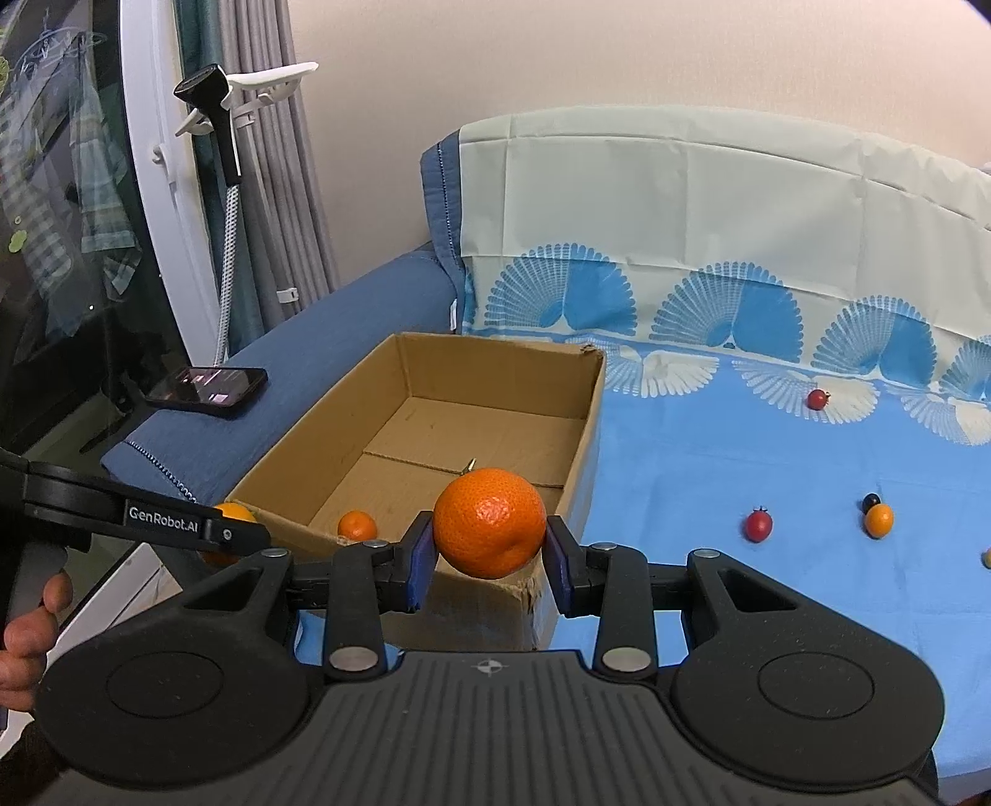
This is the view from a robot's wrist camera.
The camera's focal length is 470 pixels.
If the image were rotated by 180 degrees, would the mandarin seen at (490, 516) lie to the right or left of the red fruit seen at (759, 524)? right
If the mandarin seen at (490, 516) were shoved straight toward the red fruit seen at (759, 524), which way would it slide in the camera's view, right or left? right
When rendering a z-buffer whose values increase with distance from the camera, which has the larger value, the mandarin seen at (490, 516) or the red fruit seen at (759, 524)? the red fruit
